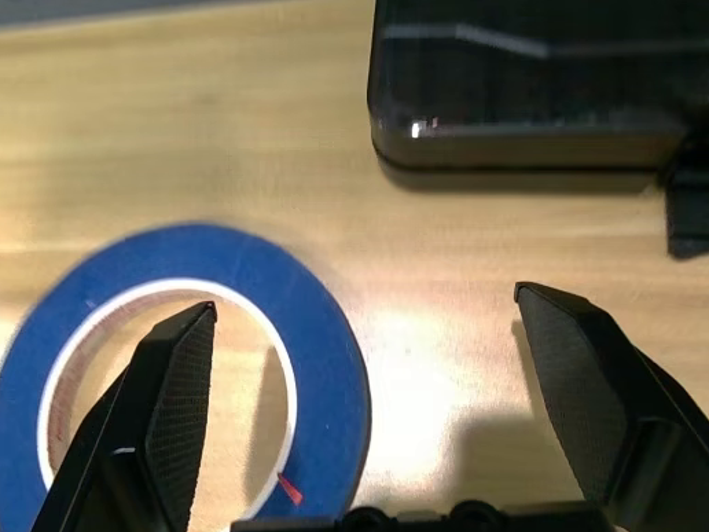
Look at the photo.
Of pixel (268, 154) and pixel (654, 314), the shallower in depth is pixel (654, 314).
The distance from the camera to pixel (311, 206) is 7.8 inches.
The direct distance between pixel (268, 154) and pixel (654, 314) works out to 5.7 inches.
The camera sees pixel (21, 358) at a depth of 7.5 inches.
